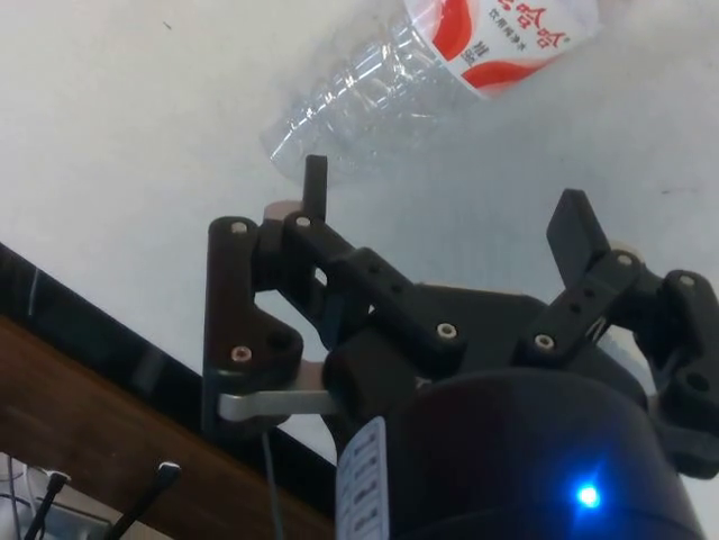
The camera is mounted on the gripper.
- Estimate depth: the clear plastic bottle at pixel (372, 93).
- roughly 0.298 metres
